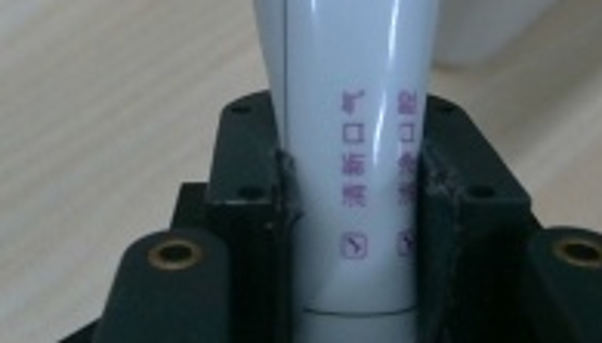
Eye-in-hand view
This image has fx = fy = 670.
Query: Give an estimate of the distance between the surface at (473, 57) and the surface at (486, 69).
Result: The vector from the surface at (473, 57) to the surface at (486, 69) has a length of 0.006 m.
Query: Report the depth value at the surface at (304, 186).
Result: The camera sees the surface at (304, 186) at a depth of 0.085 m.
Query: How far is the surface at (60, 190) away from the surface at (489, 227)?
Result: distance from the surface at (60, 190) to the surface at (489, 227) is roughly 0.174 m
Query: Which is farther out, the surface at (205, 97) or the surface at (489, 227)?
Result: Of the surface at (205, 97) and the surface at (489, 227), the one sitting further away is the surface at (205, 97).
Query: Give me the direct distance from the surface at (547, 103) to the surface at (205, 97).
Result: The straight-line distance between the surface at (547, 103) and the surface at (205, 97) is 0.120 m.
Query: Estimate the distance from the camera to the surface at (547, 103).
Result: The surface at (547, 103) sits 0.236 m from the camera.
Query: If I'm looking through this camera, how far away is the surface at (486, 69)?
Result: The distance from the camera to the surface at (486, 69) is 0.240 m.
